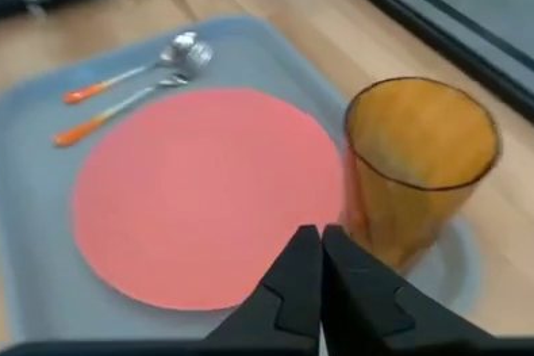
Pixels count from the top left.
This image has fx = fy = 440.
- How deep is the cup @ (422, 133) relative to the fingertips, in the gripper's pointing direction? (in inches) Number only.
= 7.9
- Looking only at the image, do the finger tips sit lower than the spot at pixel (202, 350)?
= no
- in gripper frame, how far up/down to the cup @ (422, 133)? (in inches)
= 1.0 down
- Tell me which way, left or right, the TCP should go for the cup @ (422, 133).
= right
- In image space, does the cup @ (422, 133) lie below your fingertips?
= no
